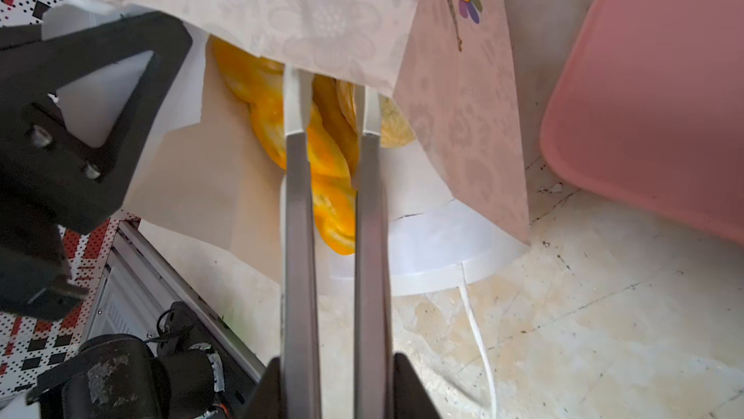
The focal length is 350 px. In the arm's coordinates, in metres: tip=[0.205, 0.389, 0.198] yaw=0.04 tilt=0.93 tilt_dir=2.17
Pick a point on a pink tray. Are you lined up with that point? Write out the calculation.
Pink tray: pixel (681, 126)
Spot straight below the gripper: (484, 324)
Error right in the picture ≈ 0.120 m
Error up in the picture ≈ 0.105 m
Picture right, in the arm's axes = (cos(yaw), sin(yaw)) = (cos(0.04), sin(0.04)) = (0.999, 0.040)
Picture up, in the arm's axes = (-sin(yaw), cos(yaw)) = (-0.040, 0.999)
Move = error right * picture right + error up * picture up = 0.120 * (0.999, 0.040) + 0.105 * (-0.040, 0.999) = (0.116, 0.110) m
New position = tip + move = (0.205, 0.389) + (0.116, 0.110) = (0.321, 0.499) m
Length of the move = sqrt(0.116^2 + 0.110^2) = 0.160 m
Lined up (within 0.02 m)? 0.160 >= 0.02, so no
